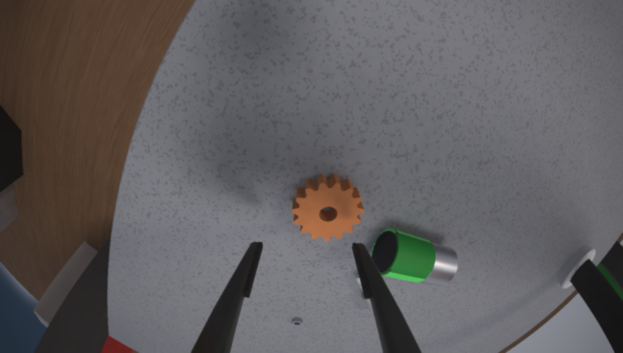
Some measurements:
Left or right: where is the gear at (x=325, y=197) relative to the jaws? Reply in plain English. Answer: Right for the gear at (x=325, y=197).
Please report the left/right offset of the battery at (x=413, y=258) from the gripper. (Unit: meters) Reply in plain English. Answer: 0.069 m right to line up with the battery at (x=413, y=258).
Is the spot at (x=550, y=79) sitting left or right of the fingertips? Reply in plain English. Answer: That's right.
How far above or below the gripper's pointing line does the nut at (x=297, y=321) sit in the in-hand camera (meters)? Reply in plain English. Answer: Target offset 0.131 m down.
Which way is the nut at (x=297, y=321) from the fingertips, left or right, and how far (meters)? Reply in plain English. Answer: About 0.012 m left, I think.
